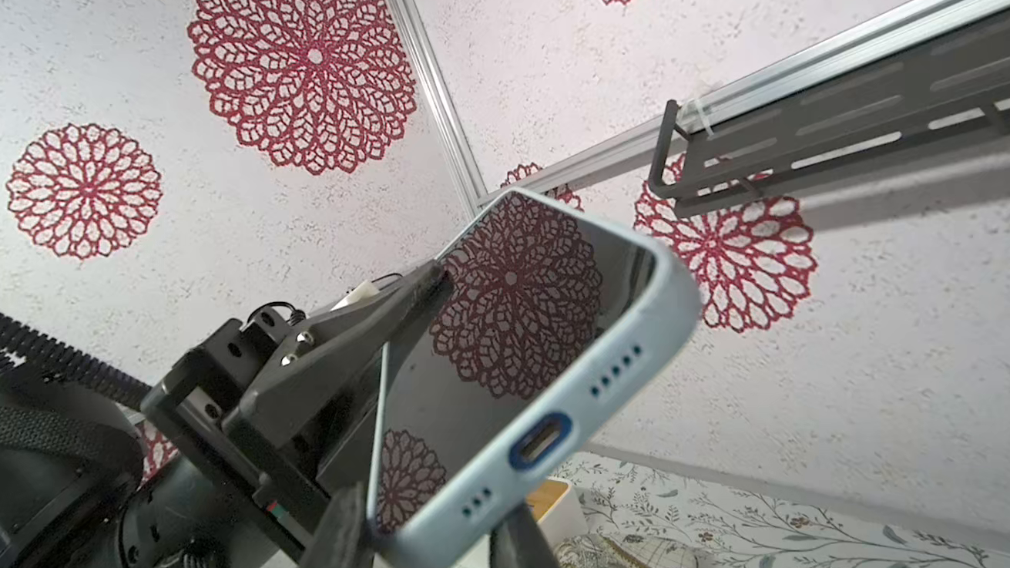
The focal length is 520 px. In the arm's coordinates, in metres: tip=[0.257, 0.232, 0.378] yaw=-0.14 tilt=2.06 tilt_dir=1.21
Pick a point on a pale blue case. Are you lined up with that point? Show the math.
Pale blue case: pixel (645, 341)
Where the gripper would land if lowered straight down: (427, 522)
Offset right in the picture ≈ 0.043 m
Offset up in the picture ≈ -0.019 m (as if seen from straight overhead; perspective puts the point's pixel above the landing spot)
Picture right, in the arm's axes = (cos(yaw), sin(yaw)) = (cos(-0.14), sin(-0.14)) = (0.990, -0.140)
Picture up, in the arm's axes = (-sin(yaw), cos(yaw)) = (0.140, 0.990)
Move = offset right × picture right + offset up × picture up = 0.043 × (0.990, -0.140) + (-0.019) × (0.140, 0.990) = (0.040, -0.025) m
Target = tip + move = (0.257, 0.232) + (0.040, -0.025) = (0.297, 0.207) m
Length of the move = √(0.040² + (-0.025)²) = 0.047 m
Lined up (within 0.02 m)? 0.047 ≥ 0.02, so no
